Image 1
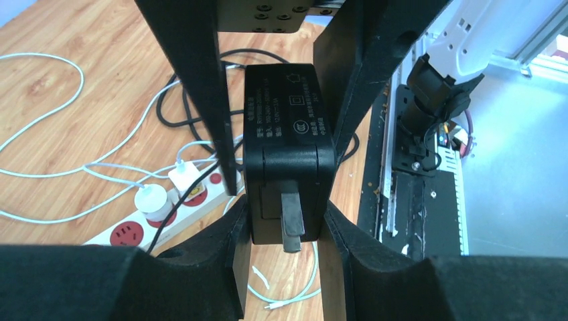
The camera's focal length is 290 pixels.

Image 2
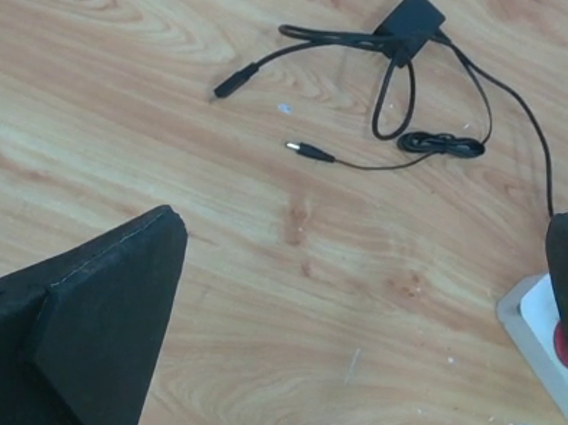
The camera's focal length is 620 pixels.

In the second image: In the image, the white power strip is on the right.
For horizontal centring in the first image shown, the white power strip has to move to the right.
